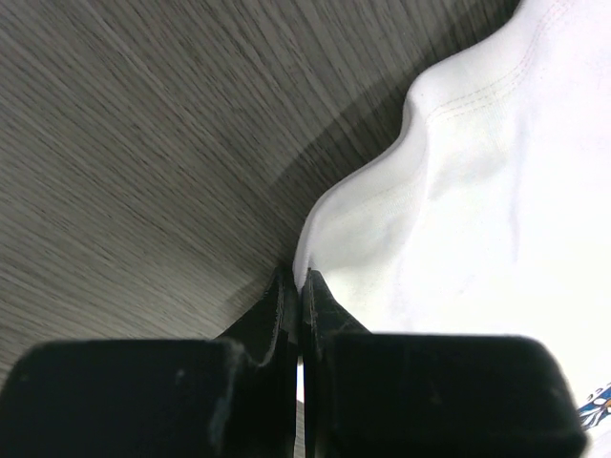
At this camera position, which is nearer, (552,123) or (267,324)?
(267,324)

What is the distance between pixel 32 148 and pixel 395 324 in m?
0.159

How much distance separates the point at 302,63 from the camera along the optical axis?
11.1 cm

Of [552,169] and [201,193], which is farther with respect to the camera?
[552,169]

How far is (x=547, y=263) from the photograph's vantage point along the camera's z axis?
198mm

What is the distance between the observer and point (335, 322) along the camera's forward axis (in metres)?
0.090

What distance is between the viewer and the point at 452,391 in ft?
0.103

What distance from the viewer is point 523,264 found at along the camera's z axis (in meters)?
0.192

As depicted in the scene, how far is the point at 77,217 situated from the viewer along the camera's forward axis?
0.115 meters

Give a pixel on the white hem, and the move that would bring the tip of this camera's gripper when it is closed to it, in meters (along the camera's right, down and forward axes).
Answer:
(382,219), offset (0.033, -0.023, -0.002)

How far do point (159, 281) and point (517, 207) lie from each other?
0.507 feet

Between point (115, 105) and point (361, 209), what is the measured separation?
0.288 ft

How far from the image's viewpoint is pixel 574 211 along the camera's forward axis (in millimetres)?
181

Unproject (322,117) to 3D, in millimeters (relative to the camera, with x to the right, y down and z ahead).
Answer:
(5, -37, 122)

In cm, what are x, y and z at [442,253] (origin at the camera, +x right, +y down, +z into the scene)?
(6.1, 1.0, 16.8)

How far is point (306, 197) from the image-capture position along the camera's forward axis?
136mm

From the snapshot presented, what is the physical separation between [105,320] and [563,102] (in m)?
0.195

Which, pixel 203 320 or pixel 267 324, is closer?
pixel 267 324
